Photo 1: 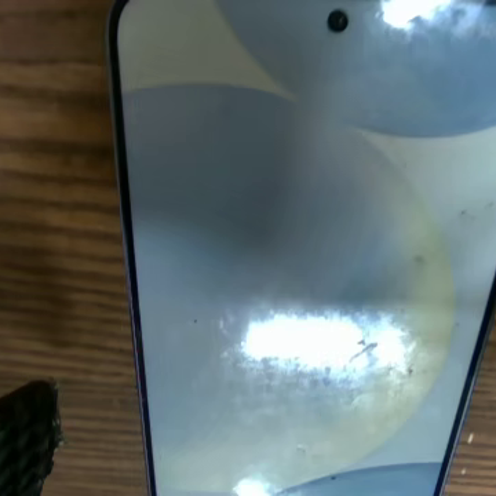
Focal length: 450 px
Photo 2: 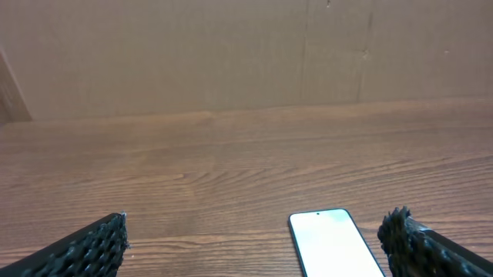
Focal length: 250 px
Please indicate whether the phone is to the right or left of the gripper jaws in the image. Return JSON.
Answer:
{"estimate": "right"}
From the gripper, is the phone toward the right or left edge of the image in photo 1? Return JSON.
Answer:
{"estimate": "right"}
